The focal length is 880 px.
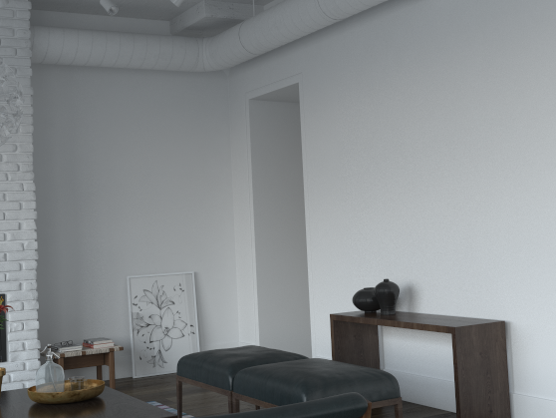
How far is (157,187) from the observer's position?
8.14 meters

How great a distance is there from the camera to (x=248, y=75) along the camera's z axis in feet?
26.7

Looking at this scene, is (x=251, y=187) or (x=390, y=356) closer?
(x=390, y=356)

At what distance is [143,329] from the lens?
26.1 ft

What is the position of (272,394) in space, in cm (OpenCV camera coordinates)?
(-3, 96, 464)

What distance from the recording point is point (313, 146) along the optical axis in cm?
714

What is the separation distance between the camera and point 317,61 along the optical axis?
23.1ft

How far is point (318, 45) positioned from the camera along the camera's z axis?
7028 mm

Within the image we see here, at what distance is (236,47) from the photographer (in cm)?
739

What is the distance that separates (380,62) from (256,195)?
90.2 inches

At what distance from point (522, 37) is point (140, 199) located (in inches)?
163

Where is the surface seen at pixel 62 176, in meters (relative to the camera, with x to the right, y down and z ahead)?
(-1.86, -0.29, 7.73)

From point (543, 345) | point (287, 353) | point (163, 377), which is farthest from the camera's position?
point (163, 377)

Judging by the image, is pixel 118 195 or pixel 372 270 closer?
pixel 372 270

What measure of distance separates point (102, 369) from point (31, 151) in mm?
2046

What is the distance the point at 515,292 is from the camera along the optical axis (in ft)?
16.9

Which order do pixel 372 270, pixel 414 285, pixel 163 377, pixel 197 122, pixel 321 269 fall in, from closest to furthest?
pixel 414 285 → pixel 372 270 → pixel 321 269 → pixel 163 377 → pixel 197 122

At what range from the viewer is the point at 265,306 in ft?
26.8

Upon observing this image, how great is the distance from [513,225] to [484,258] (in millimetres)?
331

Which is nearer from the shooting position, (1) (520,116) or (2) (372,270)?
(1) (520,116)

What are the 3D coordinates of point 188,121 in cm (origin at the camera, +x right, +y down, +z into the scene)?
(-83, -82, 831)

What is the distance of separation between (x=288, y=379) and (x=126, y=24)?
179 inches

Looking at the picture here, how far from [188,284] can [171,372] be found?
79 centimetres
